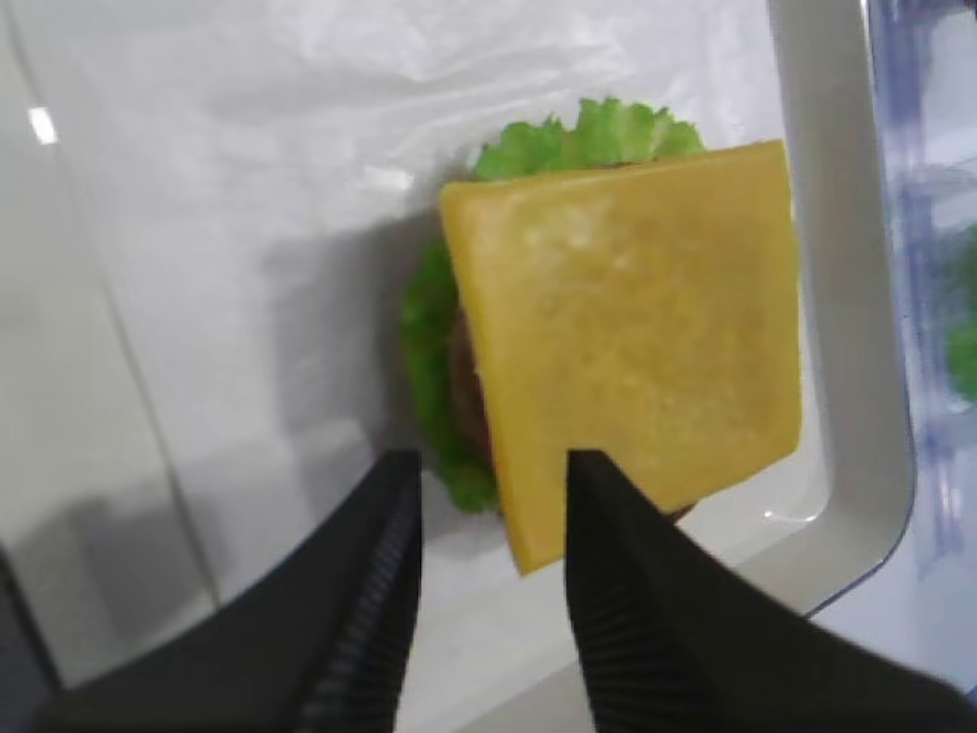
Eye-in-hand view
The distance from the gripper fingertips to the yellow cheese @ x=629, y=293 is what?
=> 6.5 centimetres
